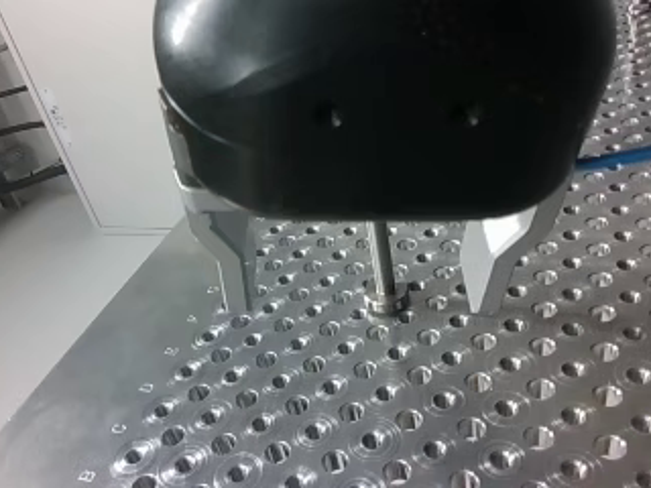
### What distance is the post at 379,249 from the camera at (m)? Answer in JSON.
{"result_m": 0.240}

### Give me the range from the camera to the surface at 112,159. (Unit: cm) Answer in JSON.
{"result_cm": 161.1}

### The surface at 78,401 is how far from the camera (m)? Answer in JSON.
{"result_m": 0.240}

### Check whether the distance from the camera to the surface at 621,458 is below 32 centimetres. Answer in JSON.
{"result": true}

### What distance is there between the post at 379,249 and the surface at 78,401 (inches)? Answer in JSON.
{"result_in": 5.2}

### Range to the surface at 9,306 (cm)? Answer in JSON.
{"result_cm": 158.9}

